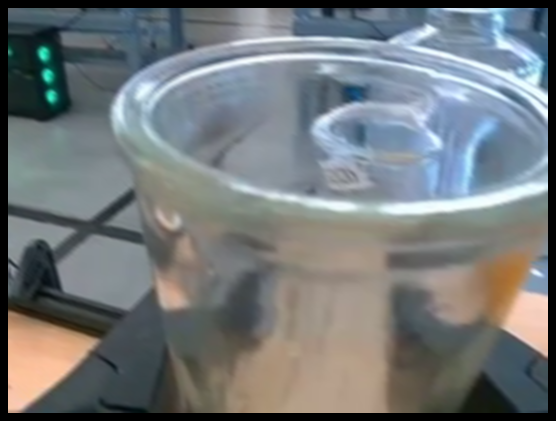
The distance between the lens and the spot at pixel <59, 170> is 248 cm.
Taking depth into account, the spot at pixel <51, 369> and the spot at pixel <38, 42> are 280 cm apart.
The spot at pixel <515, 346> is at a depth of 8 cm.
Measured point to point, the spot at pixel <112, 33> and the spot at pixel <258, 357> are 324 cm apart.
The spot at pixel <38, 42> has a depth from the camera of 282 cm.
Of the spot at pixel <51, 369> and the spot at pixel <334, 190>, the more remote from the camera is the spot at pixel <51, 369>.
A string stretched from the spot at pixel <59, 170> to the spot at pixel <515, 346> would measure 261 cm.
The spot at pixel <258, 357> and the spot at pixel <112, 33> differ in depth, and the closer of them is the spot at pixel <258, 357>.
